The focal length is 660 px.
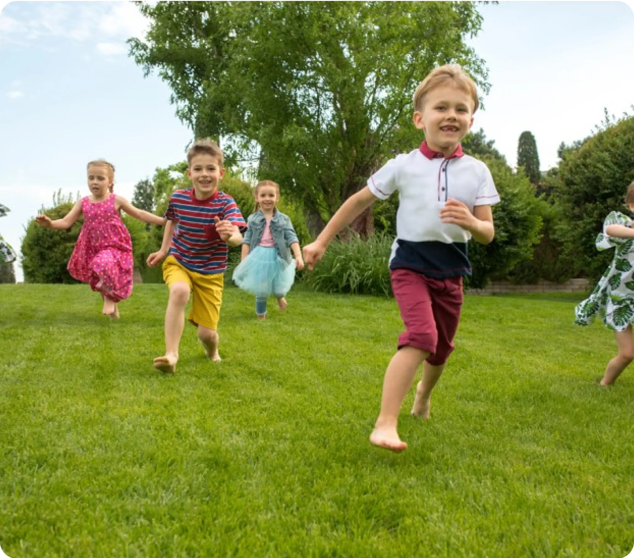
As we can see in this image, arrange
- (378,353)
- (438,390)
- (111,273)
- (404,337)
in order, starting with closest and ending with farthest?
1. (404,337)
2. (438,390)
3. (378,353)
4. (111,273)

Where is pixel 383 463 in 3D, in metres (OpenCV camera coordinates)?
(0.29, 0.81, 2.91)

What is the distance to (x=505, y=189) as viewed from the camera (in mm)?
15820

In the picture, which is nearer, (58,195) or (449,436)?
(449,436)

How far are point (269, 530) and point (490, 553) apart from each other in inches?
28.6

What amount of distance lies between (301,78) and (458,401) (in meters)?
11.6

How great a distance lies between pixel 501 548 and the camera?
215 centimetres

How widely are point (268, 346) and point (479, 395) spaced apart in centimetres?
224

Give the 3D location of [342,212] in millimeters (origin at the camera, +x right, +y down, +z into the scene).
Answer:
(125, -330, 3283)

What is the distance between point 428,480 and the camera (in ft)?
8.93

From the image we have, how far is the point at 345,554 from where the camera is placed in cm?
208

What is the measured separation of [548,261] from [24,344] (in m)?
15.6

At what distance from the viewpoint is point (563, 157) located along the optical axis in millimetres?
15938

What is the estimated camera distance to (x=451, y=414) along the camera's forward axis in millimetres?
3824

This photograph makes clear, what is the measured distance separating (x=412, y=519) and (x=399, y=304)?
122 centimetres

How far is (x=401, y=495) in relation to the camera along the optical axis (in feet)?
8.34

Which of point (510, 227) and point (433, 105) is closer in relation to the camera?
point (433, 105)

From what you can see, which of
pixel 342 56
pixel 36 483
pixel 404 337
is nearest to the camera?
pixel 36 483

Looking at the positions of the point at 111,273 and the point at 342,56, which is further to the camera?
the point at 342,56

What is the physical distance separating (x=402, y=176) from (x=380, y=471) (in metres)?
1.41

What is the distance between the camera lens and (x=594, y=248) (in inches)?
549

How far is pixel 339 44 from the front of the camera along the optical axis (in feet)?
47.9

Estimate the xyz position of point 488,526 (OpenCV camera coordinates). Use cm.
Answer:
(59, 86, 228)
